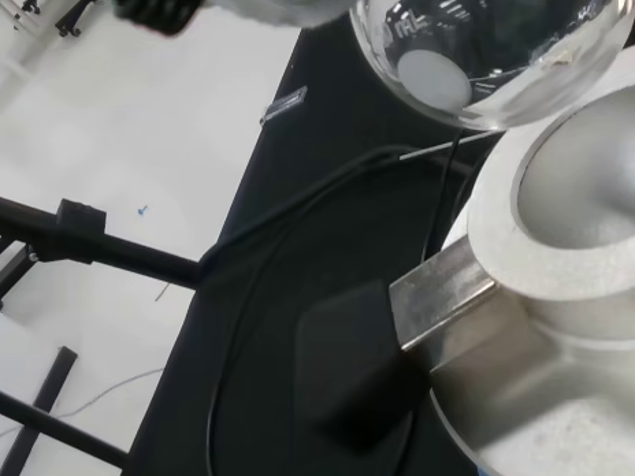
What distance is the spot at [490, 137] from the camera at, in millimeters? 435
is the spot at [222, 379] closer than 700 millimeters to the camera Yes.
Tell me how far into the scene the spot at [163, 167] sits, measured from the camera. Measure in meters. 2.737
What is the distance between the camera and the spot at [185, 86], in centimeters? 312.2
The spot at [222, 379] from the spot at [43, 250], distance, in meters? 0.166
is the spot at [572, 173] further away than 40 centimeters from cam No.
